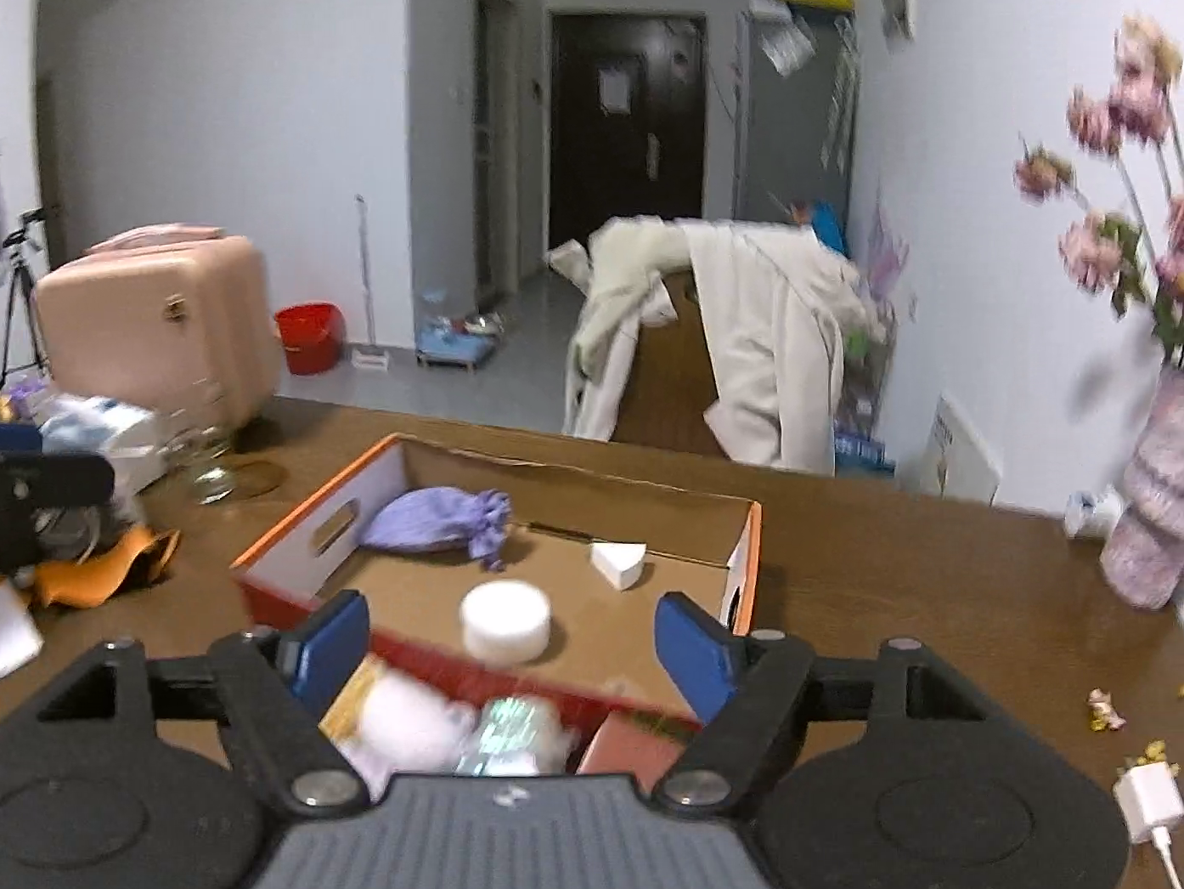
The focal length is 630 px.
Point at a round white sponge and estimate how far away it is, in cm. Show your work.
Pixel: (506, 619)
Endpoints: (461, 626), (551, 622)
Apparent size = sqrt((551 - 461)^2 + (626 - 622)^2) = 90 px
Actual size ≈ 6.1 cm
Depth = focal length * actual size / apparent size = 630 * 6.1 / 90 = 42.7 cm
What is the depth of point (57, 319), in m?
0.620
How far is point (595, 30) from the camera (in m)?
3.852
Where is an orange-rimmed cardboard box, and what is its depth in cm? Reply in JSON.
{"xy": [309, 504], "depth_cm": 47.0}
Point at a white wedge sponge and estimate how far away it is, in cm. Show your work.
Pixel: (619, 563)
Endpoints: (592, 565), (643, 567)
Apparent size = sqrt((643 - 592)^2 + (567 - 565)^2) = 51 px
Actual size ≈ 4.2 cm
Depth = focal length * actual size / apparent size = 630 * 4.2 / 51 = 51.9 cm
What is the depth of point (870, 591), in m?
0.473
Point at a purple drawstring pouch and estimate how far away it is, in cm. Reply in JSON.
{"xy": [428, 521], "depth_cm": 50.8}
